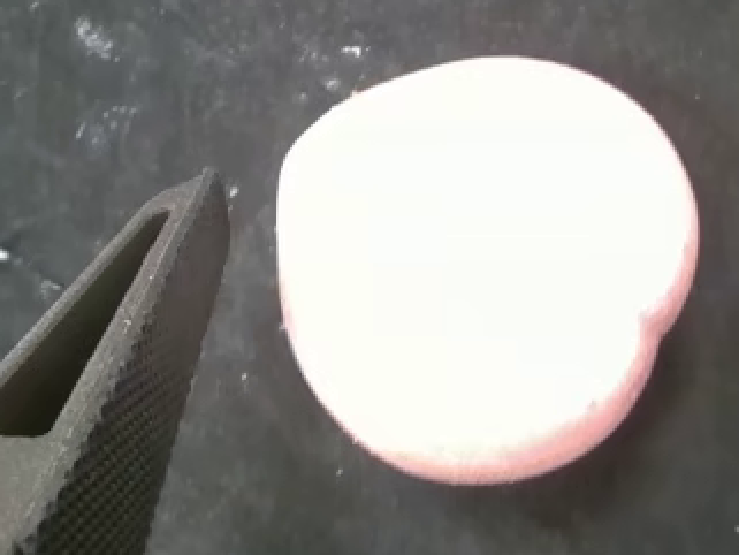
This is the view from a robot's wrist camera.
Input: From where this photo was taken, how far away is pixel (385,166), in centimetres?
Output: 10.9 centimetres
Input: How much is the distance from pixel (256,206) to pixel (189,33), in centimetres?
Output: 3.8 centimetres
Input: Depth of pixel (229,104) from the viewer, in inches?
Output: 6.1 inches
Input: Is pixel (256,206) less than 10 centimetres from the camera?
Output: No
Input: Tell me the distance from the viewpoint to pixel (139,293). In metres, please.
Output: 0.103 metres
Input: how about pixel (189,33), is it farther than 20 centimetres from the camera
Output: No
